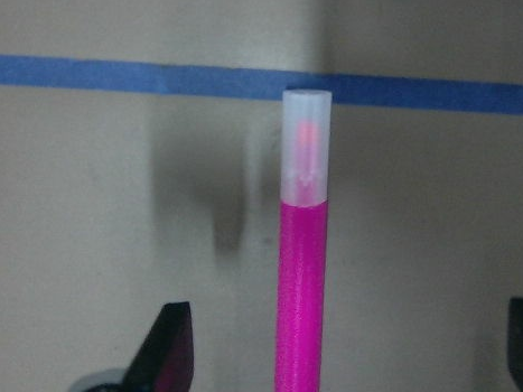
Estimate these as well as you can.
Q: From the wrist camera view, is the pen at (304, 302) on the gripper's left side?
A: Yes.
